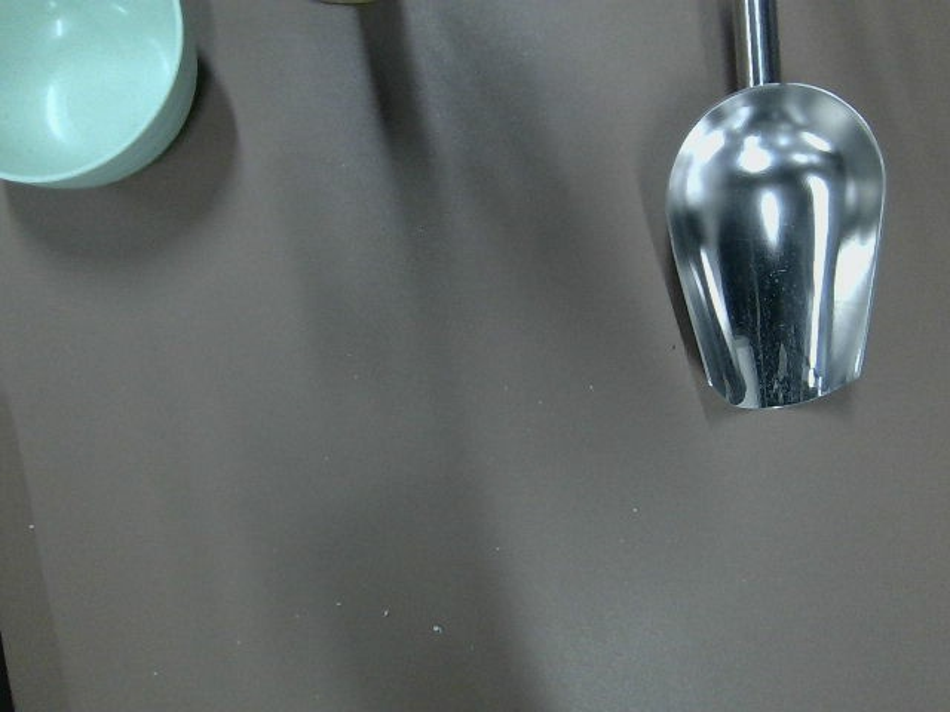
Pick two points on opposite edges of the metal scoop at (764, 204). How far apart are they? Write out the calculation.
True size ≈ 9.4 cm
Endpoints: (667, 204), (883, 204)
Apparent size = 883 − 667 = 216 px
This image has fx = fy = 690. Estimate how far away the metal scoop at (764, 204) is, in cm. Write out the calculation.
Distance from the camera = focal length × true size / apparent size = 690 × 9.4 / 216 = 30.0 cm
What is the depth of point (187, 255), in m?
0.369
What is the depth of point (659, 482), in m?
0.337
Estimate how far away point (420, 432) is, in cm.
34.9
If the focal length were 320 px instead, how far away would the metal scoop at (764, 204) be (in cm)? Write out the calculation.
Distance from the camera = focal length × true size / apparent size = 320 × 9.4 / 216 = 13.9 cm
